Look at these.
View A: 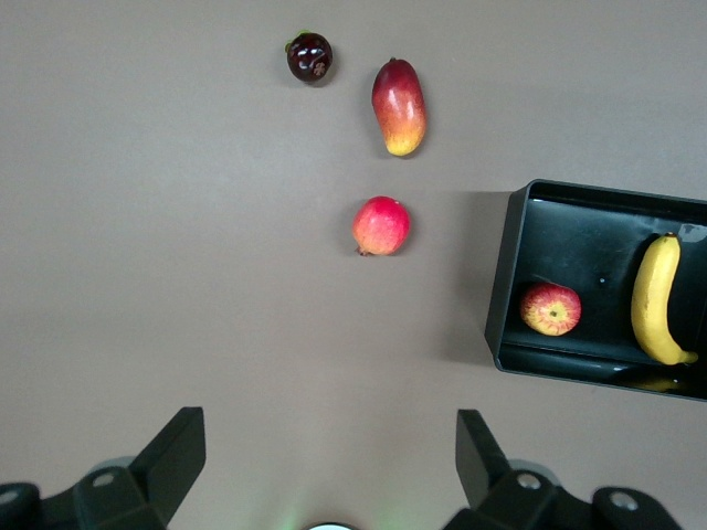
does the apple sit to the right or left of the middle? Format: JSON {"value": "right"}
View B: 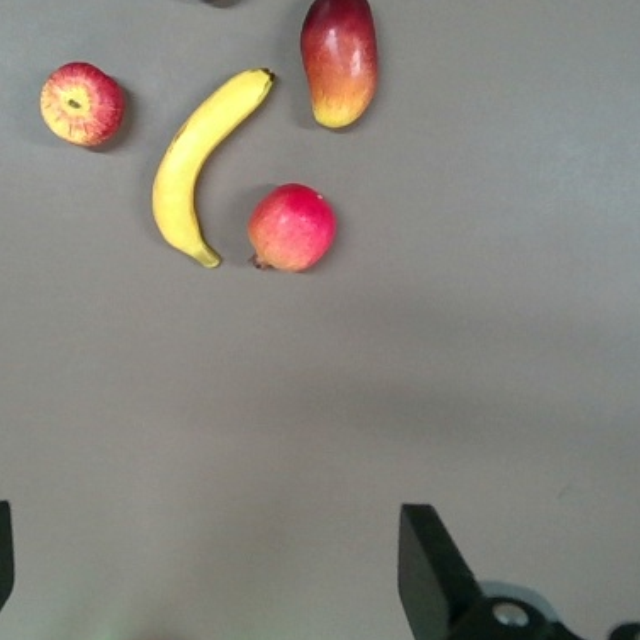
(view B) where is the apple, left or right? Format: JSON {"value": "left"}
